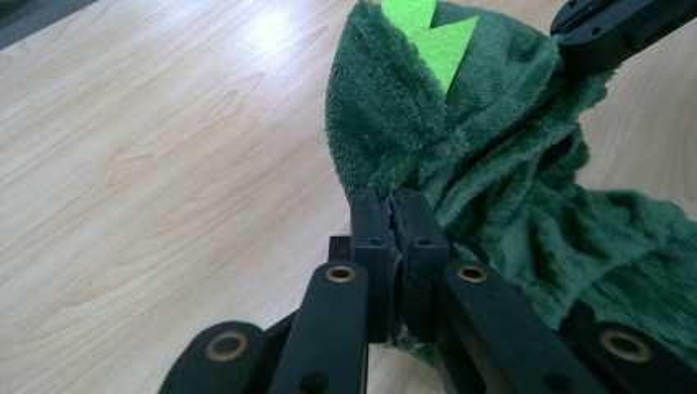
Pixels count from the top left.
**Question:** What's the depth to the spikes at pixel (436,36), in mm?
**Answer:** 112

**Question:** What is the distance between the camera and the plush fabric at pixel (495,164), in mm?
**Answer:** 136

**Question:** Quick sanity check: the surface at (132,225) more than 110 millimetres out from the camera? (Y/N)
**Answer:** Y

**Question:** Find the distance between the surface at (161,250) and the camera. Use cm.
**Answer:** 20.2

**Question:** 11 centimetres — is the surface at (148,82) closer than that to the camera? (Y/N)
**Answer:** N

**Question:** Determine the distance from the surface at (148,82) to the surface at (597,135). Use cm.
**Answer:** 32.0

